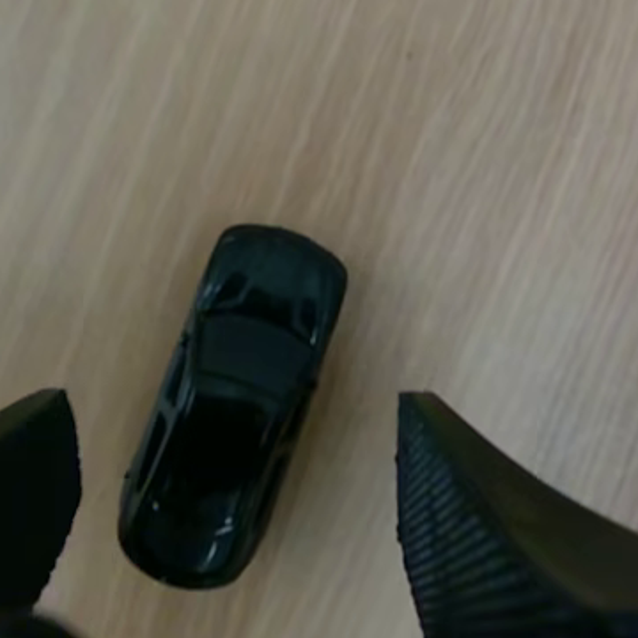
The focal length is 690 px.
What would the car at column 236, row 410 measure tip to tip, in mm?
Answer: 68 mm.
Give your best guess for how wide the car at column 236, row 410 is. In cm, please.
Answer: I'd say 2.7 cm.
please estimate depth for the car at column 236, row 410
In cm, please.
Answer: 12.4 cm, roughly.
